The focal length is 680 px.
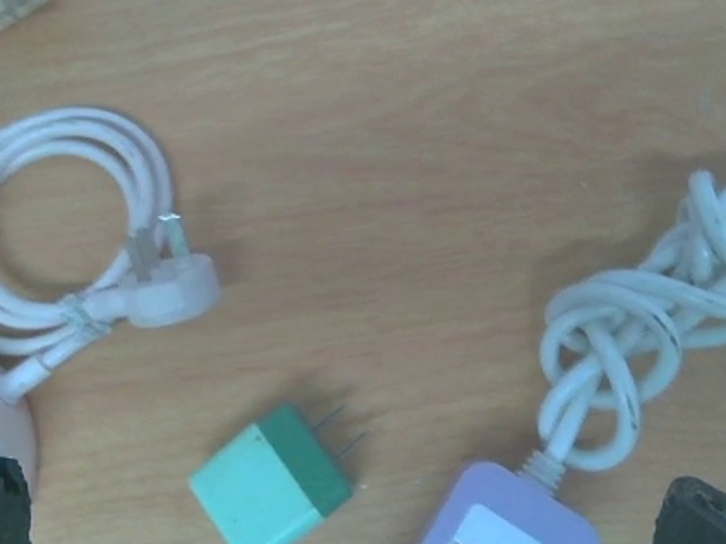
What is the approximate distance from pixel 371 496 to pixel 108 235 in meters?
0.151

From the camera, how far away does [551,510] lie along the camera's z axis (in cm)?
21.6

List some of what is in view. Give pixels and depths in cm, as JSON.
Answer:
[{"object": "table", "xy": [477, 72], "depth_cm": 29.0}, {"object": "green plug", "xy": [273, 489], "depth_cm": 22.6}]

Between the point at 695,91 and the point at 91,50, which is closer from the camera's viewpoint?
the point at 695,91

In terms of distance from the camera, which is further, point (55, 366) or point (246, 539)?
point (55, 366)

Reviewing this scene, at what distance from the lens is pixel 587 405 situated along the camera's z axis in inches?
9.39

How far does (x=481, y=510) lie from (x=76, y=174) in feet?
0.702

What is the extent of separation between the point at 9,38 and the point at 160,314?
0.565ft

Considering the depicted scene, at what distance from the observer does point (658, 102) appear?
28.1 cm

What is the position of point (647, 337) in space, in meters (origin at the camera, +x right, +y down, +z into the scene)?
(0.098, 0.022, 0.235)

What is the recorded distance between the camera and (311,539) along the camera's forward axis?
246 mm

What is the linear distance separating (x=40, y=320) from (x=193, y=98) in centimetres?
11.4

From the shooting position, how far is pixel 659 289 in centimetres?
22.6

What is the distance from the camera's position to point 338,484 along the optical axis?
0.743ft

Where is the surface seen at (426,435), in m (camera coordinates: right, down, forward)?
(0.024, 0.061, 0.253)

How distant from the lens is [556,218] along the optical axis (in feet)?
0.890

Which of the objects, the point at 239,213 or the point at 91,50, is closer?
the point at 239,213

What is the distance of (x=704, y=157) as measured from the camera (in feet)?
0.899
